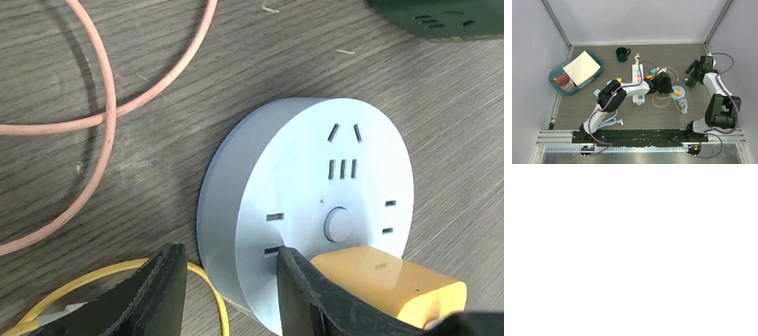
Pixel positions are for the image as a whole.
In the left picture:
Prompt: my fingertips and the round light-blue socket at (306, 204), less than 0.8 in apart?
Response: Nope.

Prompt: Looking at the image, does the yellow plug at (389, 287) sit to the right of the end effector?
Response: Yep.

